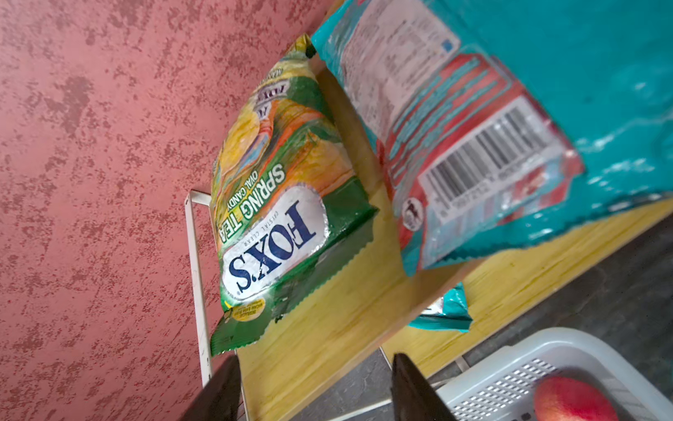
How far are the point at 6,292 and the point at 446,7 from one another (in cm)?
40.0

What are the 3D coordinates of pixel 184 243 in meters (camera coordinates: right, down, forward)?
(-0.172, 0.035, 0.299)

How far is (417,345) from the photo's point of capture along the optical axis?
0.282 meters

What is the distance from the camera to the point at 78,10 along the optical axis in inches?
6.19

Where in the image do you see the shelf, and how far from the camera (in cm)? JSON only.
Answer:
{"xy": [332, 329], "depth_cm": 14.2}

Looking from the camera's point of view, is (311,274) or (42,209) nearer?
(311,274)

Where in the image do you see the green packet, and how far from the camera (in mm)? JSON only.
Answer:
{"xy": [284, 214], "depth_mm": 151}

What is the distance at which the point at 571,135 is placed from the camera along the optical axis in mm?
78

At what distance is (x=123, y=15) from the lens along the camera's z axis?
0.169m

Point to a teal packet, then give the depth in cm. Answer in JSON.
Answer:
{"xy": [479, 122], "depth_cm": 8.9}

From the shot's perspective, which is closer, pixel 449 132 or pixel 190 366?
pixel 449 132

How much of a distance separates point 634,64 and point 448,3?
55mm

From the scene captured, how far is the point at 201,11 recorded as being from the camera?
0.188 m

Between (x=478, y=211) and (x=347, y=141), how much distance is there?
0.279 feet

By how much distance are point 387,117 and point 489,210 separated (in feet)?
0.169

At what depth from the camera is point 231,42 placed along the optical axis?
0.208 metres

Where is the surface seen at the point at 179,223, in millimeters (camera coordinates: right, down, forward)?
(-167, 13, 280)

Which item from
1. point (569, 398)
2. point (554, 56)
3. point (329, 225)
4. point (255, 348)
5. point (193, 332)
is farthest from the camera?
point (193, 332)

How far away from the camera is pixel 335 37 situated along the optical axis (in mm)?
156

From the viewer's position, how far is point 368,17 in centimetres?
13.1
